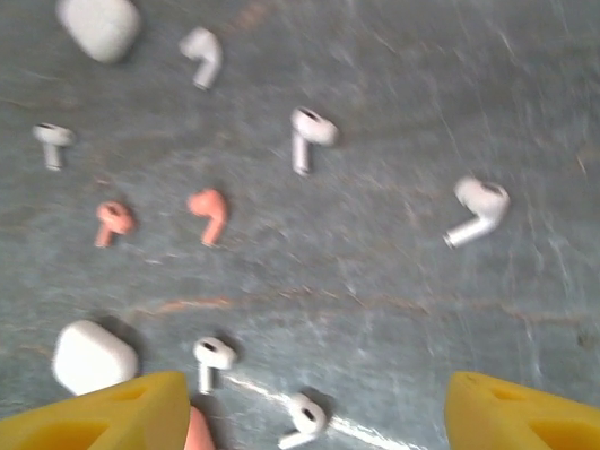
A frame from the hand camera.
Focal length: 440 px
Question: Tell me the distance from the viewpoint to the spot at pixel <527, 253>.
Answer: The spot at pixel <527, 253> is at a depth of 19.0 centimeters.

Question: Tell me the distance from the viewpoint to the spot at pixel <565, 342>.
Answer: The spot at pixel <565, 342> is at a depth of 18.1 centimeters.

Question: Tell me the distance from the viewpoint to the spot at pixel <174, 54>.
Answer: The spot at pixel <174, 54> is at a depth of 28.3 centimeters.

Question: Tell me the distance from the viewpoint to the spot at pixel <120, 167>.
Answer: The spot at pixel <120, 167> is at a depth of 29.9 centimeters.

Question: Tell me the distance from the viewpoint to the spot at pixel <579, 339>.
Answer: The spot at pixel <579, 339> is at a depth of 17.9 centimeters.

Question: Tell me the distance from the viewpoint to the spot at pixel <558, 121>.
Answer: The spot at pixel <558, 121> is at a depth of 18.6 centimeters.

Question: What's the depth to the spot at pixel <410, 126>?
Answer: The estimated depth of the spot at pixel <410, 126> from the camera is 21.5 centimeters.

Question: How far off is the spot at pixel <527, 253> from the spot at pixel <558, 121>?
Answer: The spot at pixel <558, 121> and the spot at pixel <527, 253> are 5.9 centimeters apart.

